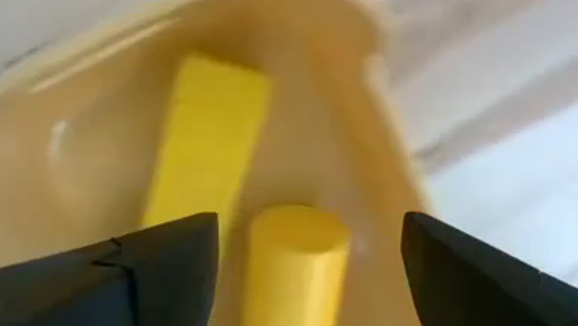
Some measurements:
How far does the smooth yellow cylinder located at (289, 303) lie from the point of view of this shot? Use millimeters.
Around 142 mm
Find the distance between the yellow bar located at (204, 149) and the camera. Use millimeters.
Around 136 mm
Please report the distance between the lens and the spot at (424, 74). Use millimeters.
Around 159 mm
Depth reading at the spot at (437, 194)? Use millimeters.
Around 177 mm
